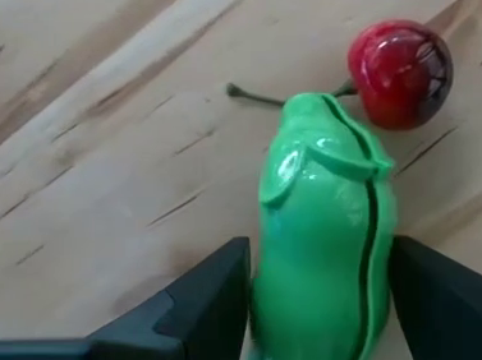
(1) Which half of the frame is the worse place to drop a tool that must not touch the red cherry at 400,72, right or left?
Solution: right
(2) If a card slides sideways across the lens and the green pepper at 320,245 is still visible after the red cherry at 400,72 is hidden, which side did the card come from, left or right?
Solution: right
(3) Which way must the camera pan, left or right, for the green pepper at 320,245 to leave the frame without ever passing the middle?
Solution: left
